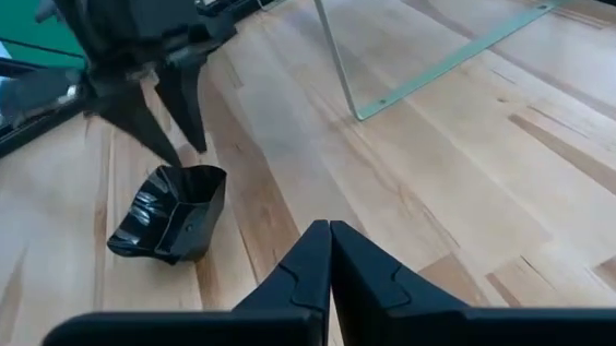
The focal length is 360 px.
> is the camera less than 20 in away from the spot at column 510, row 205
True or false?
True
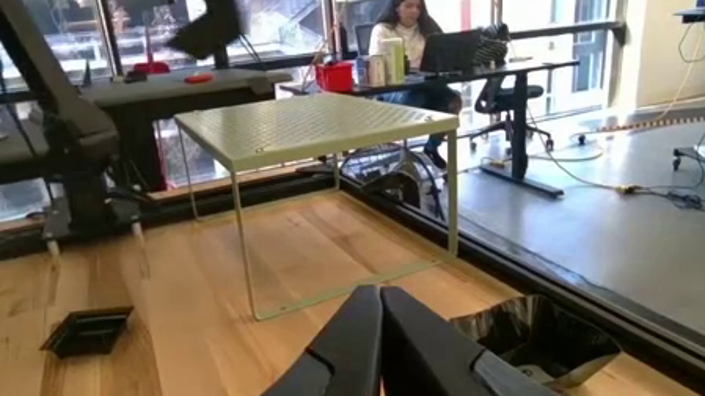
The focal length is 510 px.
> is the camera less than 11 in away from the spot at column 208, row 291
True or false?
False
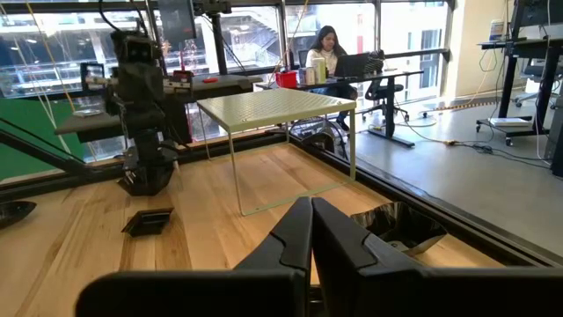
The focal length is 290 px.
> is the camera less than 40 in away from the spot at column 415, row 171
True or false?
False
